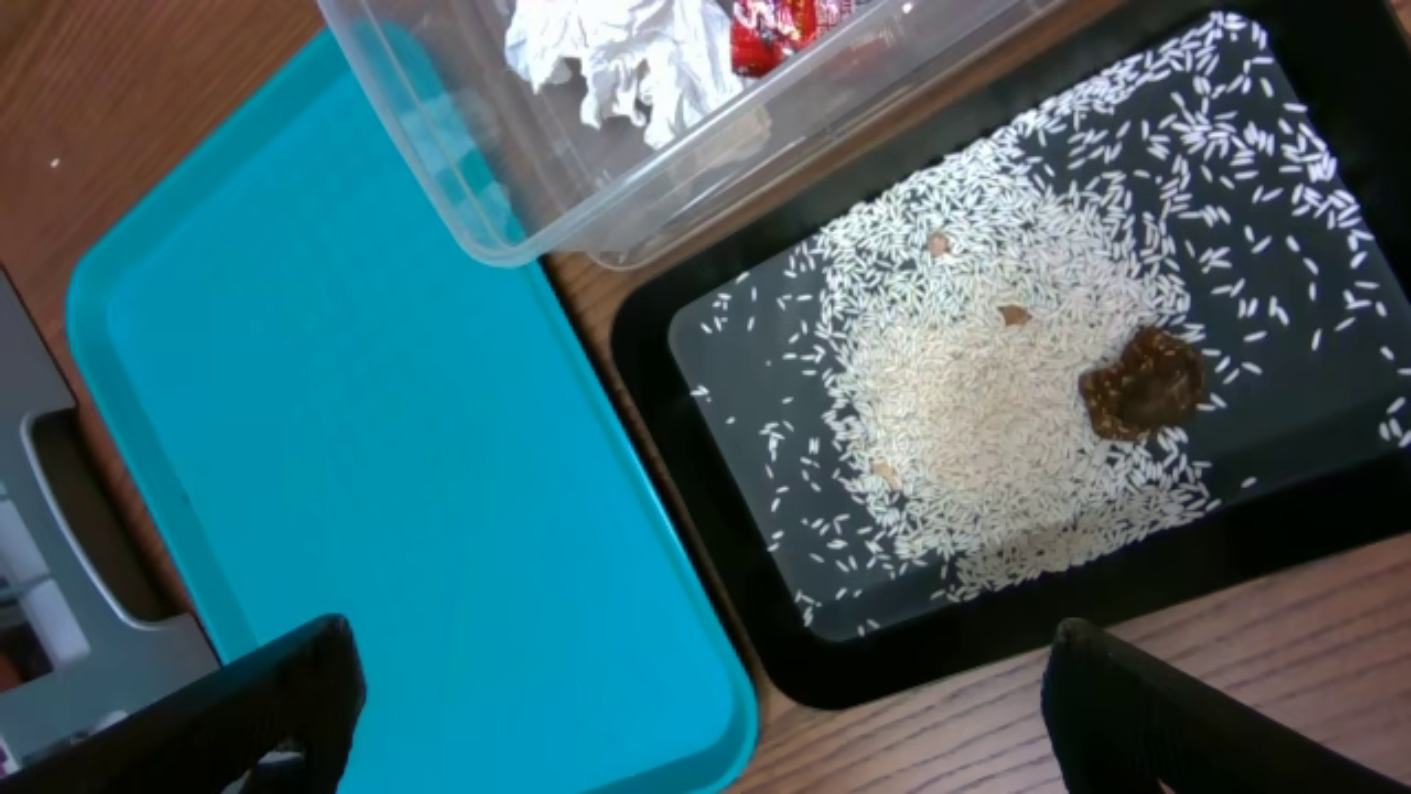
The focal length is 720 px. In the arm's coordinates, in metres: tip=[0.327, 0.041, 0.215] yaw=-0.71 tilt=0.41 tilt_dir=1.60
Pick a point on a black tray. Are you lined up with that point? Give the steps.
Black tray: pixel (1345, 58)
Going straight down, the gripper lands at: (849, 415)
Gap right in the image: about 0.160 m
Gap up in the image: about 0.130 m
Image right, in the arm's axes = (cos(yaw), sin(yaw)) = (cos(-0.71), sin(-0.71)) = (0.758, -0.652)
Image up, in the arm's axes = (-sin(yaw), cos(yaw)) = (0.652, 0.758)
Move = gap right * image right + gap up * image up = 0.160 * (0.758, -0.652) + 0.130 * (0.652, 0.758) = (0.206, -0.006) m
Goal = tip + move = (0.327, 0.041) + (0.206, -0.006) = (0.533, 0.035) m
Distance to move = sqrt(0.206^2 + (-0.006)^2) = 0.206 m
Lined up (within 0.02 m)? 0.206 >= 0.02, so no
